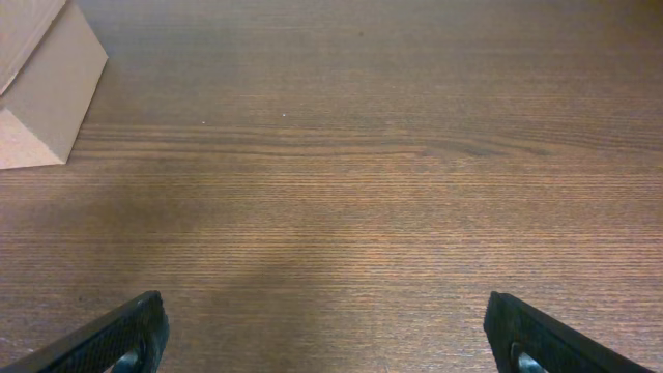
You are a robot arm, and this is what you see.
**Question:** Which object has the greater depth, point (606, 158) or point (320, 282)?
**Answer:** My answer is point (606, 158).

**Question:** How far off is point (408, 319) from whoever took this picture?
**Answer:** Around 189 millimeters.

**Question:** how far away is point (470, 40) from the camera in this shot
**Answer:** Roughly 350 millimeters from the viewpoint.

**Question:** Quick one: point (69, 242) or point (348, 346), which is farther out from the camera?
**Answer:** That's point (69, 242).

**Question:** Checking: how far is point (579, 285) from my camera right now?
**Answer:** 202 millimeters, roughly.

